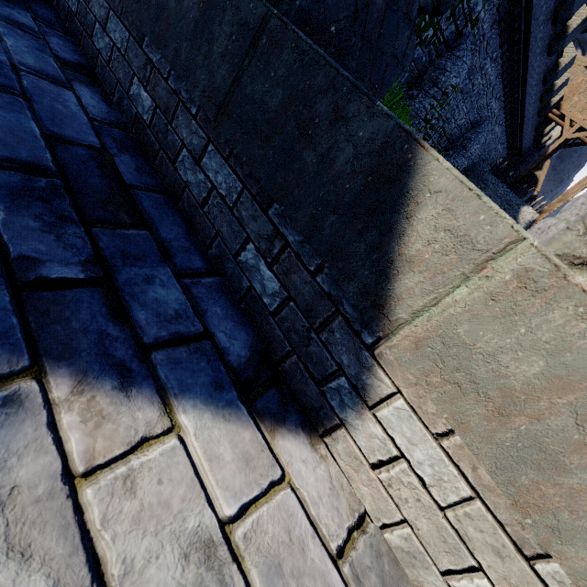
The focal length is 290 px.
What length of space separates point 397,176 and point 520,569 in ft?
4.18

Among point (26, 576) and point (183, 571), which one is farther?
point (183, 571)

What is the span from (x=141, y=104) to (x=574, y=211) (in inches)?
3934

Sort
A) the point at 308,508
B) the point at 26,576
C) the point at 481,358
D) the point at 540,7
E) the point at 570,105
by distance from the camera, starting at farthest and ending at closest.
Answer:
the point at 570,105 > the point at 540,7 > the point at 308,508 > the point at 481,358 > the point at 26,576

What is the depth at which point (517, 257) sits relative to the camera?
2.68ft

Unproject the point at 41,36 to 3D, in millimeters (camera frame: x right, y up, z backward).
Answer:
(-1801, 1840, -2100)

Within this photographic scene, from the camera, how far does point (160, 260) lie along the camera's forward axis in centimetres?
138

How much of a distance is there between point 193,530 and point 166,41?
2.30 m

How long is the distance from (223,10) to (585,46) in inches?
4054

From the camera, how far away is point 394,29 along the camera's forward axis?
1952mm

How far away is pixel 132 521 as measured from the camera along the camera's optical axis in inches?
29.0

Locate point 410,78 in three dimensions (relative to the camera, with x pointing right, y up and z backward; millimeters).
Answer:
(5553, 10214, -13938)

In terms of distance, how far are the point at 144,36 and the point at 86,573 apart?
2.53 m

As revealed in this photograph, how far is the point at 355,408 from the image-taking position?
117 cm

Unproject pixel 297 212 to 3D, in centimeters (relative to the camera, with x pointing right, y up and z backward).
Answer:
(2, 34, -124)

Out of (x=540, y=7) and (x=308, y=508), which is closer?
(x=308, y=508)

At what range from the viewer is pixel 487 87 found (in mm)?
18578

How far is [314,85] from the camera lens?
3.74 feet

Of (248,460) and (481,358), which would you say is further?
(248,460)

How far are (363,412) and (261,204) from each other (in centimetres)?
100

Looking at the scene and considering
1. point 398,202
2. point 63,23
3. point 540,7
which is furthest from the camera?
point 540,7

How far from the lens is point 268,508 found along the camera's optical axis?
964 mm

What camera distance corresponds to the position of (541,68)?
1952cm
